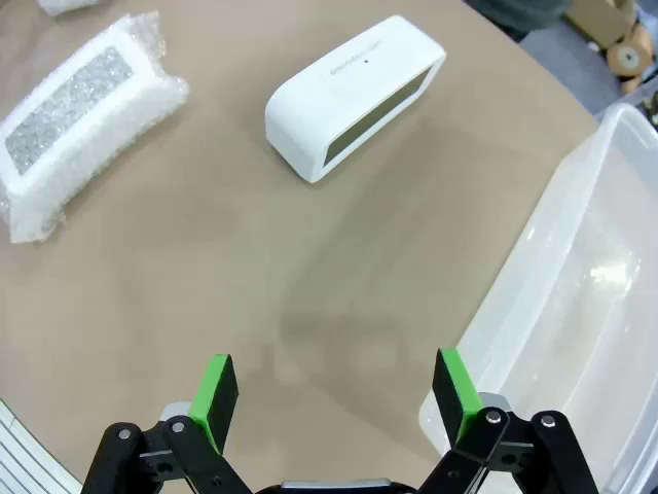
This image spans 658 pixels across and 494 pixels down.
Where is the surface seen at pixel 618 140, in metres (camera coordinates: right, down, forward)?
(0.249, -0.098, 0.243)

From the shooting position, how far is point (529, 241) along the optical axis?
268 millimetres

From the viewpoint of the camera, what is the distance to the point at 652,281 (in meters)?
0.296

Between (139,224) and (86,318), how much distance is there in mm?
82

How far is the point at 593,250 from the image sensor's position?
0.310 m

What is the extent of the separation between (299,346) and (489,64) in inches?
12.78

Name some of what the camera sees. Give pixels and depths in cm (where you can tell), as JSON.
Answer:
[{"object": "wrapped clock", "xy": [81, 117], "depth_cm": 20.2}, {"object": "clear plastic tub", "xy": [576, 298]}]

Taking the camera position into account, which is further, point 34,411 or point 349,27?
point 349,27

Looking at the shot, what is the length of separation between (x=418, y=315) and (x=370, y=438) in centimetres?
10.0

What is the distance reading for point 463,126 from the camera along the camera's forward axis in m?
0.306

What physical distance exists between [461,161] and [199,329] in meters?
0.247

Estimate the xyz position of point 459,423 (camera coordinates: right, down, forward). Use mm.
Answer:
(38, 50, 99)

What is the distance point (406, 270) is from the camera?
0.278m

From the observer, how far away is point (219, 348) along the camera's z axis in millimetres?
249

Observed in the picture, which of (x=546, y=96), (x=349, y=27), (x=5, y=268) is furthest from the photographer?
(x=546, y=96)

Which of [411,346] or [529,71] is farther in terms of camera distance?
[529,71]

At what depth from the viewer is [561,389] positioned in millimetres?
284

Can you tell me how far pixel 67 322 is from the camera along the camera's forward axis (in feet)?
0.762
